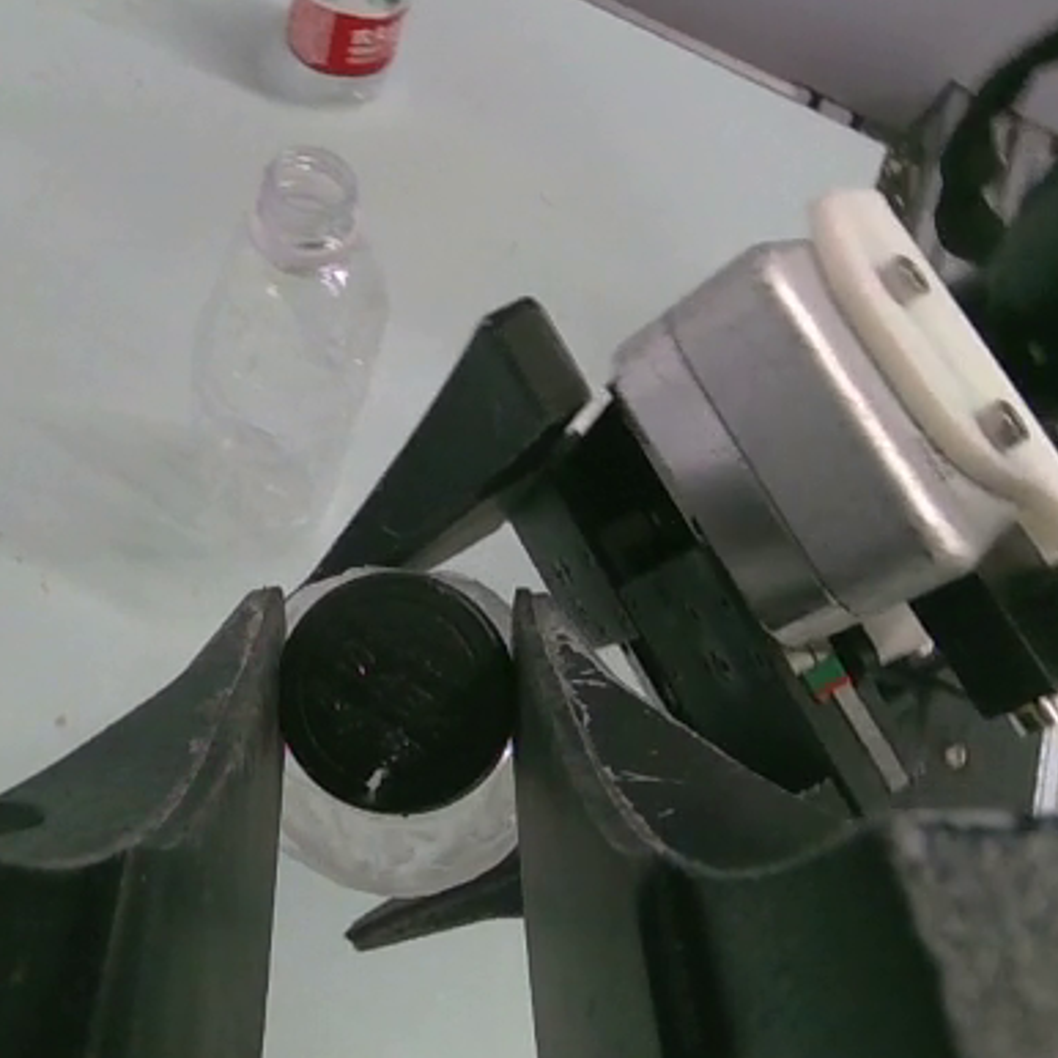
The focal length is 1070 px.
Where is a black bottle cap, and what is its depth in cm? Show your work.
Location: (398, 705)
Edge pixels: (397, 574), (397, 812)
Apparent span = 812 - 574 = 238 px
Physical span ≈ 3.0 cm
Distance = focal length × physical span / apparent span = 1070 × 3.0 / 238 = 13.5 cm
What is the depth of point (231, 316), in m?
0.33
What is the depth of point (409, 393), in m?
0.52
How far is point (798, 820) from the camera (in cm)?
7.5
